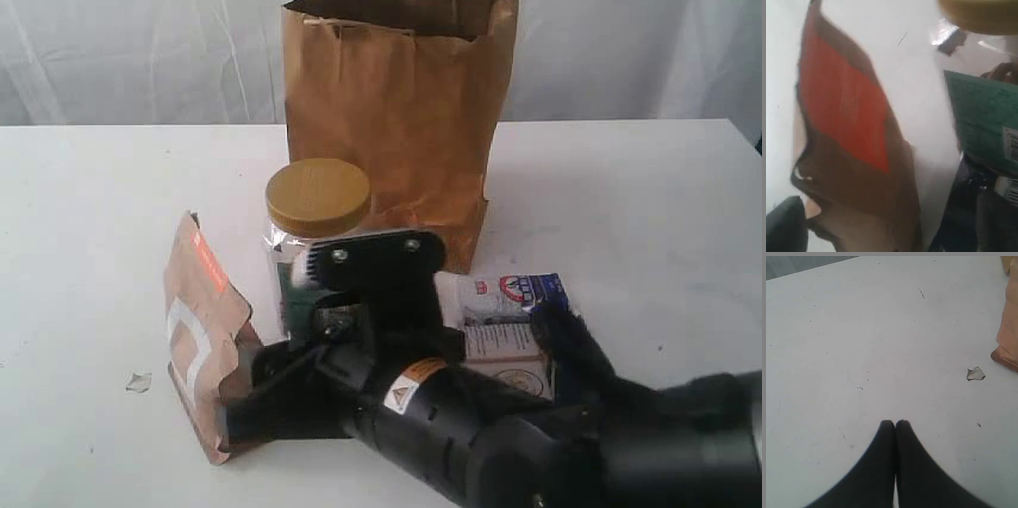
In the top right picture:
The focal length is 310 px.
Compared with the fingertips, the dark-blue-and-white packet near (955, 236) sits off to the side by 4.8 cm to the right.
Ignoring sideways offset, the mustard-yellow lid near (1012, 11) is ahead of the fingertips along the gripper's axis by 5.2 cm.
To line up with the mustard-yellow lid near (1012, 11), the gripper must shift right.
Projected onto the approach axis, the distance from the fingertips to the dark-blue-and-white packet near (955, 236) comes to 7.7 cm.
